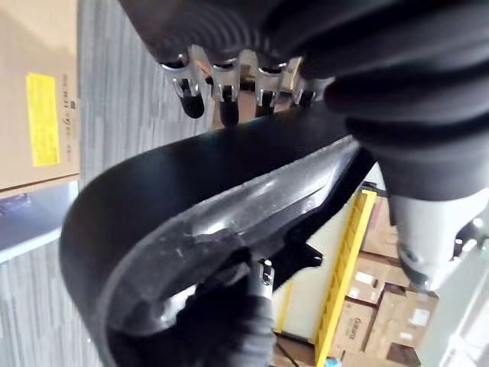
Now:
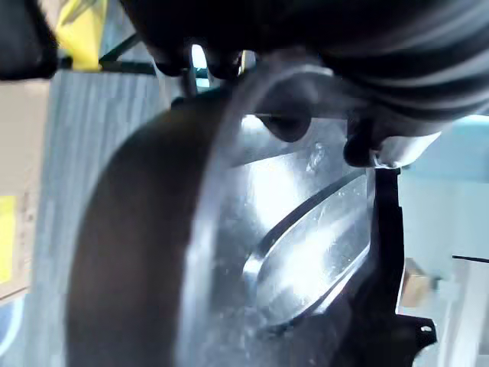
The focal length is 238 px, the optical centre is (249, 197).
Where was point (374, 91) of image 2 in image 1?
on the gripper
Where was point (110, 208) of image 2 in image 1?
on the gripper
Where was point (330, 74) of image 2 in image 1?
moved
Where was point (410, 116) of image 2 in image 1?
on the gripper
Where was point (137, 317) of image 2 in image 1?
on the gripper
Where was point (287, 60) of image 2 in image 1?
moved
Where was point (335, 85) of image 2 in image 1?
on the gripper
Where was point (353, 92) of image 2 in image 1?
on the gripper
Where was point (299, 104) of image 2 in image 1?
on the gripper
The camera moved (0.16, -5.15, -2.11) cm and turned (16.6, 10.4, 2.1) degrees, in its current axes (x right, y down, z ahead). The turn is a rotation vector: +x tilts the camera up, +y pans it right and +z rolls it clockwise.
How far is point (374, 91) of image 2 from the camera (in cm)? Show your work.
Same point in image 1: it moves with the camera, so can't triangulate
Estimated depth ≈ 6.5 cm
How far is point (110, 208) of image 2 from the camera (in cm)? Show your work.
Same point in image 1: it moves with the camera, so can't triangulate
Estimated depth ≈ 5.3 cm
